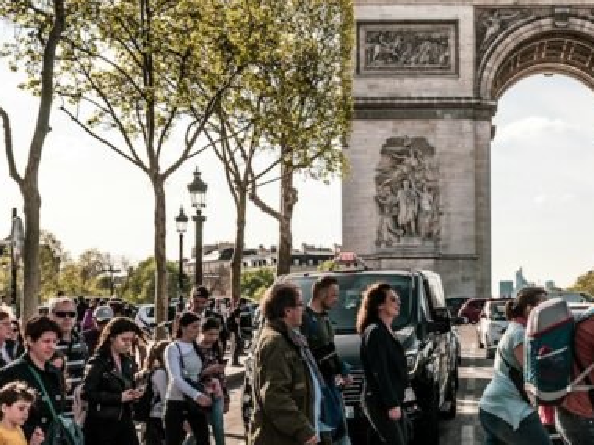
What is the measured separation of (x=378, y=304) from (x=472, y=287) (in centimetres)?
2811

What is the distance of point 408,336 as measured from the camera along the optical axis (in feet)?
38.6

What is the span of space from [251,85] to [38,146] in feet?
40.5

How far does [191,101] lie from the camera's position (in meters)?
24.7

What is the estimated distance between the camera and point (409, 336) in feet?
38.7

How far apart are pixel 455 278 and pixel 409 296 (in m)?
23.5

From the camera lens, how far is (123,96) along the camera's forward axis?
2559 cm

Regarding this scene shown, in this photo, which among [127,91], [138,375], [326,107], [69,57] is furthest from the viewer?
[326,107]

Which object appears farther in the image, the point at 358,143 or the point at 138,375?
the point at 358,143

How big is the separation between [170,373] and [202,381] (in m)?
0.29

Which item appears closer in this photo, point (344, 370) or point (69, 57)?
point (344, 370)

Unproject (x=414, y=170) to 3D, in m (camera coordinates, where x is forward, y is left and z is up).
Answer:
(35.70, -3.89, 1.73)

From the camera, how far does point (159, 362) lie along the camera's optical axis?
10.4 m

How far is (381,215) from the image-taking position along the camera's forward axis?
35.8 m

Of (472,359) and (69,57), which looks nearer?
(69,57)

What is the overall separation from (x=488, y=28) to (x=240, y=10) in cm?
1473

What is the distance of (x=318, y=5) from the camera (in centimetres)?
3257

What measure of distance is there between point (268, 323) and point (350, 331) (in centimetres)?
581

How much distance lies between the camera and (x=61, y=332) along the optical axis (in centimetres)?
764

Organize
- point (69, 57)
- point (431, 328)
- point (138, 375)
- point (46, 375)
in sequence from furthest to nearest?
1. point (69, 57)
2. point (431, 328)
3. point (138, 375)
4. point (46, 375)

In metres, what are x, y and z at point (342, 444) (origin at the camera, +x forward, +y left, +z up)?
(9.32, -0.40, -1.91)

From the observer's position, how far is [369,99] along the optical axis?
36.1 m

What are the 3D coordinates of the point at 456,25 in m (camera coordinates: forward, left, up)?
(36.33, -5.37, 6.57)
